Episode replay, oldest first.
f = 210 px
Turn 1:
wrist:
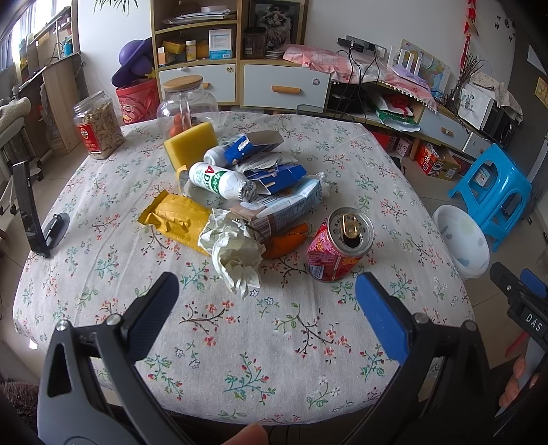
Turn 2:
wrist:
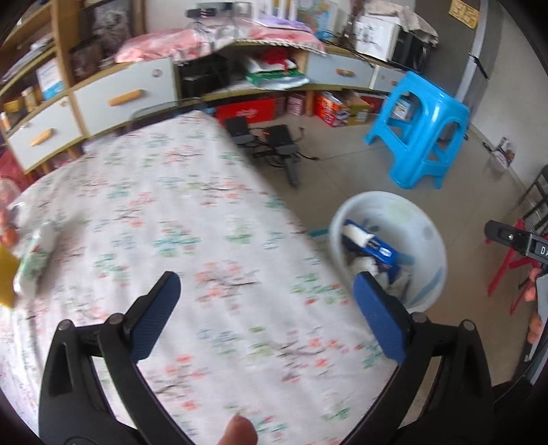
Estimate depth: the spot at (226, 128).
approx. 68.4 cm
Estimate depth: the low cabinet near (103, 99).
approx. 46.4 cm
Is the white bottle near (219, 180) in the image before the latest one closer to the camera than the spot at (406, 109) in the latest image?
yes
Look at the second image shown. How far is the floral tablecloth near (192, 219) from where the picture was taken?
approx. 22.3 cm
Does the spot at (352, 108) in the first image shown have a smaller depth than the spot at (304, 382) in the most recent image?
no
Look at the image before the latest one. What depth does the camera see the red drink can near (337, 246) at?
approx. 17.1 cm
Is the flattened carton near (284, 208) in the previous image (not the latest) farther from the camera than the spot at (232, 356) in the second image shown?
yes
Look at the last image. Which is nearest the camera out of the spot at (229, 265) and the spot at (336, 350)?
the spot at (336, 350)
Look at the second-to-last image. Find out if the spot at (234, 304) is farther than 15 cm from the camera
yes
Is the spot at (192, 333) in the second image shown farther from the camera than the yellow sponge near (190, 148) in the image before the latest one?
no
